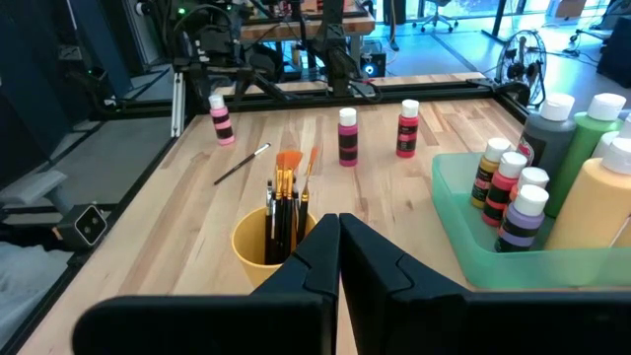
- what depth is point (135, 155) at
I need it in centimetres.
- 232.8 cm.
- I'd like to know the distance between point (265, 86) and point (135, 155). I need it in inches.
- 77.6 in.
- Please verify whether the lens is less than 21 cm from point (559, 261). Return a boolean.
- False
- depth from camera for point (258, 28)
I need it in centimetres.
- 162.8 cm.
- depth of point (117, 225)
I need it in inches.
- 18.8 in.
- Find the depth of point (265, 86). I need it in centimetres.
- 76.1 cm.
